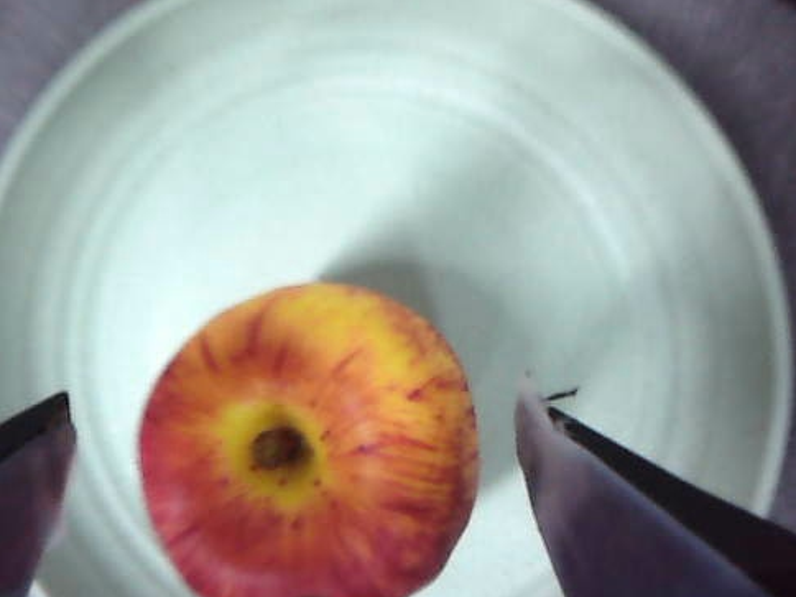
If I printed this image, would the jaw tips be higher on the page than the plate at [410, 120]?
No.
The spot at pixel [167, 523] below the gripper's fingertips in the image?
Yes.
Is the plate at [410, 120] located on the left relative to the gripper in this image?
No.
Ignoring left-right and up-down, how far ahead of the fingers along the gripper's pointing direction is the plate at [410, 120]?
8.1 cm.
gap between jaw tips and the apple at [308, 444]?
0.8 cm.
